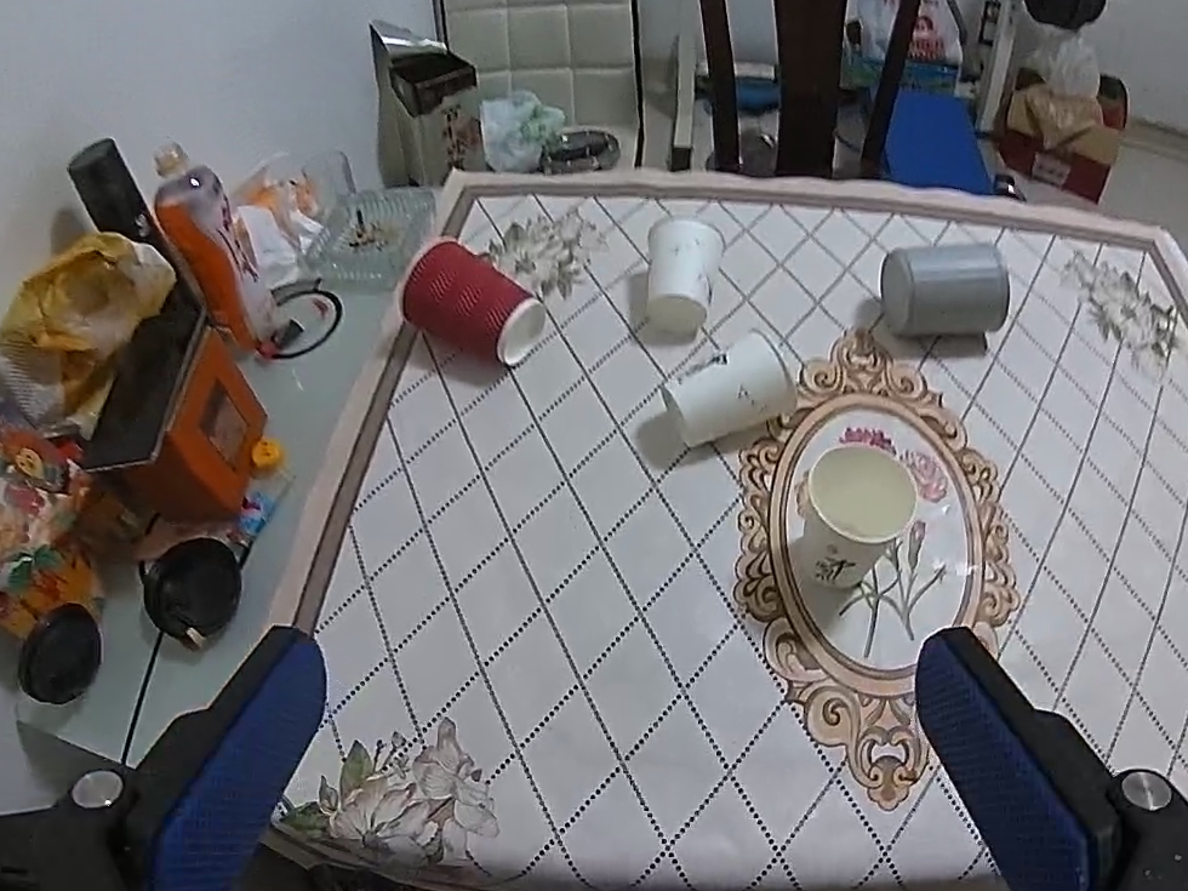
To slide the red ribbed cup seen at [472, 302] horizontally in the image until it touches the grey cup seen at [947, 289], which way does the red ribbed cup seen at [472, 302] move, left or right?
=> right
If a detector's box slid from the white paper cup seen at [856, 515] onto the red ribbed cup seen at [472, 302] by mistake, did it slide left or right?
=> left
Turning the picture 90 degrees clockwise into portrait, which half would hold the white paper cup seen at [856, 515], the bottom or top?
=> bottom
